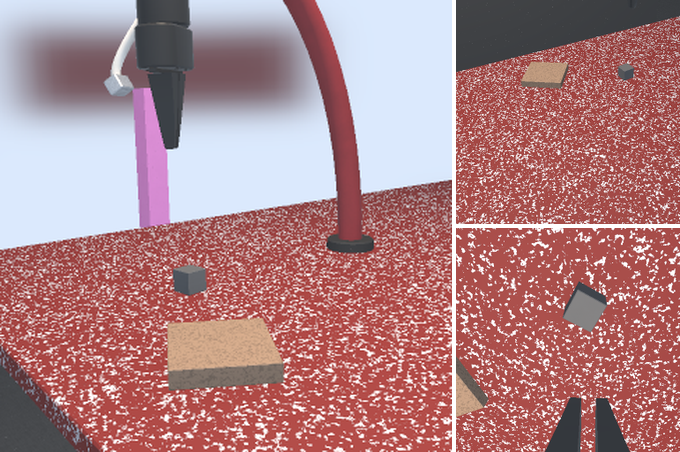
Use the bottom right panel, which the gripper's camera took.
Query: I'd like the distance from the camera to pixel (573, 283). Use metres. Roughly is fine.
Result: about 0.30 m
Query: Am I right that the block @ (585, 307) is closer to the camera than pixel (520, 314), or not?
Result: yes
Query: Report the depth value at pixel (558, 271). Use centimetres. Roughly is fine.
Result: about 29 cm
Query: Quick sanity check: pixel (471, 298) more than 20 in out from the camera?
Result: no
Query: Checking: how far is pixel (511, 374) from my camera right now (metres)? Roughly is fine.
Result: about 0.36 m
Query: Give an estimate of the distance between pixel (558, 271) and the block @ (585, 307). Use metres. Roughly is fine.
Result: about 0.05 m
